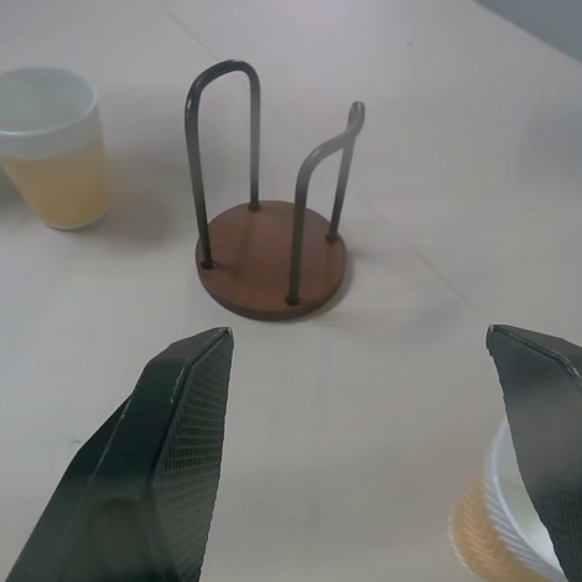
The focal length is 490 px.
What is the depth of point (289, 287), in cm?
32.5
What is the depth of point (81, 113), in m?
0.321
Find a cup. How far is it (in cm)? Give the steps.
Pixel: (43, 143)
Edges: (8, 173), (98, 113)
Apparent span = √((98 − 8)² + (173 − 113)²) = 108 px
Physical span ≈ 6.9 cm
Distance from the camera = focal length × physical span ÷ apparent span = 490 × 6.9 ÷ 108 = 31.3 cm
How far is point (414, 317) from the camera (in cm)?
33.1
